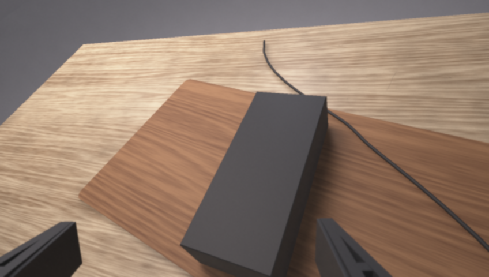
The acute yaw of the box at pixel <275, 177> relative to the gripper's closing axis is 68 deg.
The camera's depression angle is 47 deg.
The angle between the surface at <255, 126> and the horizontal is 0 deg.
